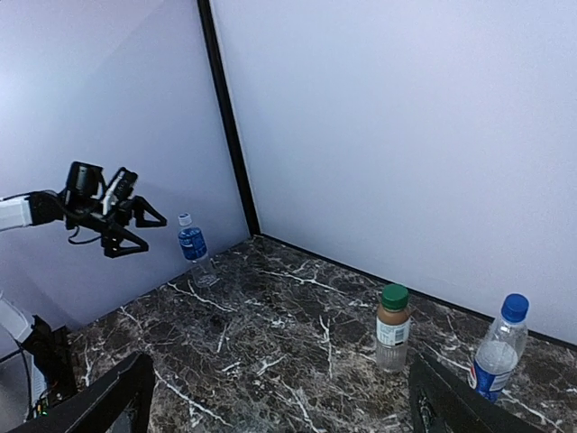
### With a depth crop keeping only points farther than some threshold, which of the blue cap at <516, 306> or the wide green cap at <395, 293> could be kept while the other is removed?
The wide green cap.

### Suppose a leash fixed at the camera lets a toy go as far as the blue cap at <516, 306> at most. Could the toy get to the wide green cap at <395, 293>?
No.

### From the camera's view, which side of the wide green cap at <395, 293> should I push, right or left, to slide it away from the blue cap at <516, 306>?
Right.

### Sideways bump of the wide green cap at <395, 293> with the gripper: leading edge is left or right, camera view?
Right.

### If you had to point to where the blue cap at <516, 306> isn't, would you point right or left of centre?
Left.

